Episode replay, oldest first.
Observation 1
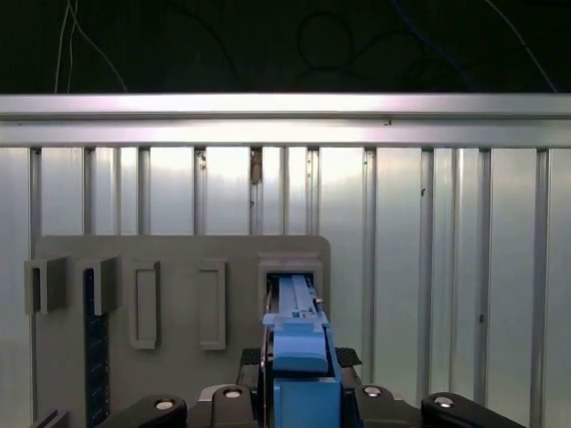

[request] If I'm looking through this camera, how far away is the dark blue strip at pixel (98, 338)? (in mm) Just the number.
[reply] 259
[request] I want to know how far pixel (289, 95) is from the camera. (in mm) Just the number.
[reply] 277
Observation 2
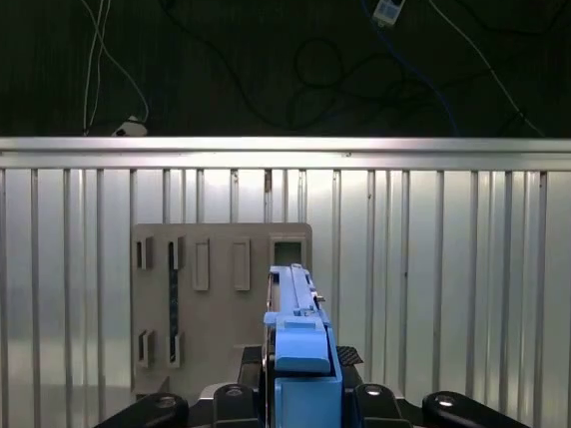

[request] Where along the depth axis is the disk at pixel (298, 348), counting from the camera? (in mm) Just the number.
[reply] 127
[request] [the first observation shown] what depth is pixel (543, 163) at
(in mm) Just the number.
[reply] 281
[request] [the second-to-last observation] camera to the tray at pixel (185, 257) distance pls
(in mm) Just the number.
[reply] 271
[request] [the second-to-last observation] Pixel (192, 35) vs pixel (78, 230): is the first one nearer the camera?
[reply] no
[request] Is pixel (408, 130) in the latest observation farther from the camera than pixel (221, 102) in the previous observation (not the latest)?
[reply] yes
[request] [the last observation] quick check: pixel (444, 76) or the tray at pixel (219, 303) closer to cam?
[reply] tray at pixel (219, 303)
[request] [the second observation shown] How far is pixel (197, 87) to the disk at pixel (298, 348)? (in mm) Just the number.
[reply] 1266
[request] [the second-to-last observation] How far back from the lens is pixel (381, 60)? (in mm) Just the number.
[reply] 1086
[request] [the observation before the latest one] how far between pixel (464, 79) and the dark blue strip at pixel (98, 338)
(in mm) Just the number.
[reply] 1122
